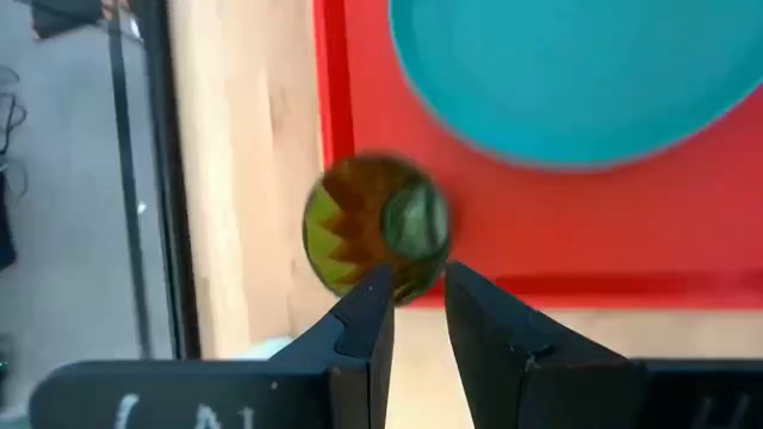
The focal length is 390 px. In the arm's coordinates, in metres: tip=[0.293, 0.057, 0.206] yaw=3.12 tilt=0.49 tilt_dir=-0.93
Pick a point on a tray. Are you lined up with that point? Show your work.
Tray: at (634, 236)
Spot straight below the gripper: (480, 249)
Gap right in the picture ≈ 0.109 m
Gap up in the picture ≈ 0.010 m
Picture right, in the arm's axes = (cos(yaw), sin(yaw)) = (cos(3.12), sin(3.12)) = (-1.000, 0.022)
Picture up, in the arm's axes = (-sin(yaw), cos(yaw)) = (-0.022, -1.000)
Move = gap right × picture right + gap up × picture up = 0.109 × (-1.000, 0.022) + 0.010 × (-0.022, -1.000) = (-0.109, -0.008) m
Target = tip + move = (0.293, 0.057) + (-0.109, -0.008) = (0.184, 0.049) m
Distance to move = √((-0.109)² + (-0.008)²) = 0.109 m
Lined up (within 0.02 m)? 0.109 ≥ 0.02, so no
